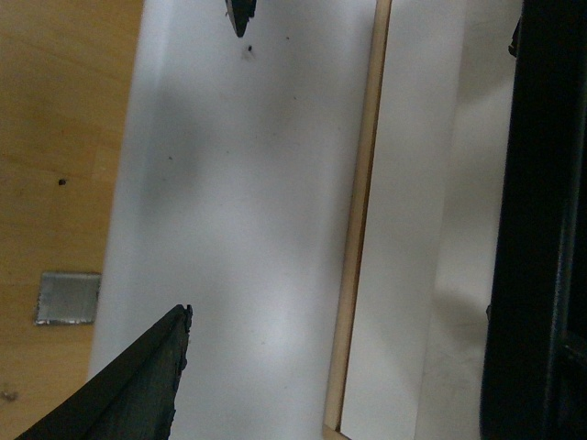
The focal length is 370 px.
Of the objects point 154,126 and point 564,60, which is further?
point 154,126

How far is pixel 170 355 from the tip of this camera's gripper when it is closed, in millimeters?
41

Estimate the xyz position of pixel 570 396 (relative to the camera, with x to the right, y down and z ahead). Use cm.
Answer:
(5.6, 3.5, 7.3)

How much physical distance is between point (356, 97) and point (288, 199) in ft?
0.333

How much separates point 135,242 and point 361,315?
15.6cm

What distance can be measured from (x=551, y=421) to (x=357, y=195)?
210 millimetres

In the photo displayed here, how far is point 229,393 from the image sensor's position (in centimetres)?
21.5

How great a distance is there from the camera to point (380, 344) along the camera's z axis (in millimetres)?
239

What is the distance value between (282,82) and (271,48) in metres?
0.022

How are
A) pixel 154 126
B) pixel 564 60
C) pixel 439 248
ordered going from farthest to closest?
pixel 439 248 > pixel 154 126 > pixel 564 60

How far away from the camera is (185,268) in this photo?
7.75 inches

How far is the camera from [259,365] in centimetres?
22.7

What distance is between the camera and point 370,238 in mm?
261

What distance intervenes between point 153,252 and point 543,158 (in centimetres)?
17.0

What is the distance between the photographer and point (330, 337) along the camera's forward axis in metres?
0.264

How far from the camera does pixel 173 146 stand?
0.192 metres

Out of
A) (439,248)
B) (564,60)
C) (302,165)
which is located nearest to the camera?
(564,60)

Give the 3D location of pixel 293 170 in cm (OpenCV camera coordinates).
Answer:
(-0.1, -3.6, 24.0)

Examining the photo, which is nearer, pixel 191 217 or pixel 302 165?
pixel 191 217

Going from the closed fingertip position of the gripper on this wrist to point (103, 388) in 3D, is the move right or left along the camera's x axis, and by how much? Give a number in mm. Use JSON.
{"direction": "left", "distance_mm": 45}

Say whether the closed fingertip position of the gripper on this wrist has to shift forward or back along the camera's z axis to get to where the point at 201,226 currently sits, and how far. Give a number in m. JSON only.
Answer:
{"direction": "forward", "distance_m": 0.101}

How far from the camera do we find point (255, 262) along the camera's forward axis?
0.223 meters

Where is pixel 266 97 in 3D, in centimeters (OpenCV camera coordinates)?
(-1.7, -7.9, 22.6)

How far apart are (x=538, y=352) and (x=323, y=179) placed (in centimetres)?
19.4

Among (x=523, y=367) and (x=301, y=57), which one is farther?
(x=301, y=57)

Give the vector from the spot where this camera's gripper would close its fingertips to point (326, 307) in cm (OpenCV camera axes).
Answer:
(1.5, 3.7, 16.0)

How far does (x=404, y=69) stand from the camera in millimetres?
258
